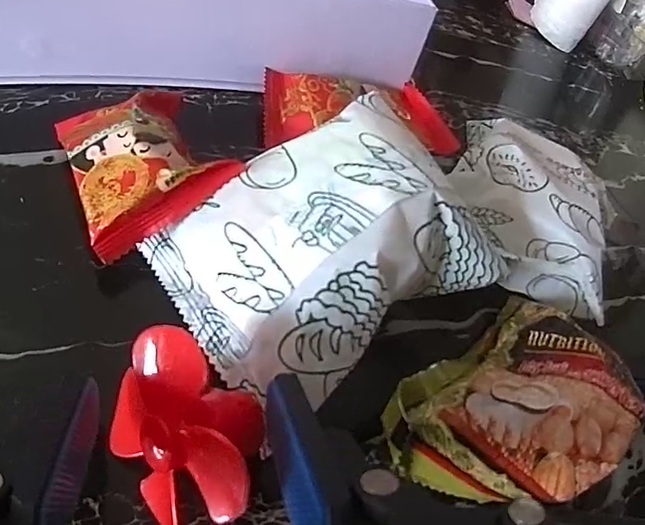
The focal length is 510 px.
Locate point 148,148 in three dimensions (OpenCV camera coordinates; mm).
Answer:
(-54, -36, 151)

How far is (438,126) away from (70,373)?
0.582 ft

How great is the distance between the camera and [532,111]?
29.6cm

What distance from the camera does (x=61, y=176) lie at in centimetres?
17.0

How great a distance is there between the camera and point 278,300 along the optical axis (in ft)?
0.41

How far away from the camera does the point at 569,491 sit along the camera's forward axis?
0.10m

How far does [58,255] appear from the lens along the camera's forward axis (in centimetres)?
15.2

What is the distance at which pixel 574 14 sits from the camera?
0.36 m

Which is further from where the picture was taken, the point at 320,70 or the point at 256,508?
the point at 320,70

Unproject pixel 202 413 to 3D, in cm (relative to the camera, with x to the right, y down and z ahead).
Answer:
(-2.6, 3.5, 11.0)

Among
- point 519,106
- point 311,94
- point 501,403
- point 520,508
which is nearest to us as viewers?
point 520,508

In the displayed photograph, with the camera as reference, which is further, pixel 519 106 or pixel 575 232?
pixel 519 106

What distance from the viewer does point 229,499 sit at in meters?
0.10

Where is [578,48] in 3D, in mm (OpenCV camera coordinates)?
(256, -191, 406)

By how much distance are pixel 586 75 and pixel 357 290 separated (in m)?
0.37

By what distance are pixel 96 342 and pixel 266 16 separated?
0.15 metres

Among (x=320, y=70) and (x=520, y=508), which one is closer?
(x=520, y=508)

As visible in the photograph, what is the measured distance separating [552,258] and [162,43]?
0.18 m

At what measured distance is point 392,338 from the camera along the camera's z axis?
173 mm

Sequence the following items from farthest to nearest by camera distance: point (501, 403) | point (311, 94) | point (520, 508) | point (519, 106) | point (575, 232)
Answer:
point (519, 106) → point (311, 94) → point (575, 232) → point (501, 403) → point (520, 508)

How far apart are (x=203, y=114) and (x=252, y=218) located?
0.300ft

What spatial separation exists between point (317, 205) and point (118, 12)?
12.5cm

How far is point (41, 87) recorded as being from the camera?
0.19m
